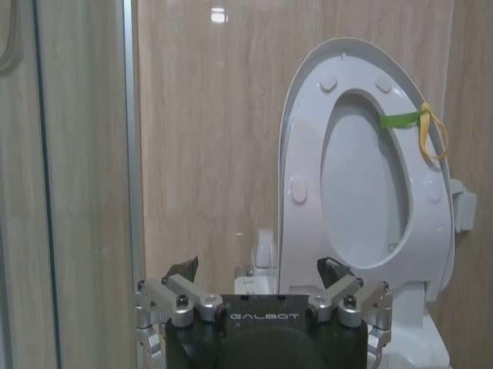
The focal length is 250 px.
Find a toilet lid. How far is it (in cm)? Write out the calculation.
Pixel: (365, 204)
Endpoints: (280, 167), (448, 169)
Size in pixels = sqrt((448 - 280)^2 + (169 - 167)^2) = 168 px
Physical size: about 36.2 cm
Distance = focal length * physical size / size in pixels = 250 * 36.2 / 168 = 53.9 cm
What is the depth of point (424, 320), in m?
0.572
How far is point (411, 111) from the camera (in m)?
0.548
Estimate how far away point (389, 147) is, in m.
0.574
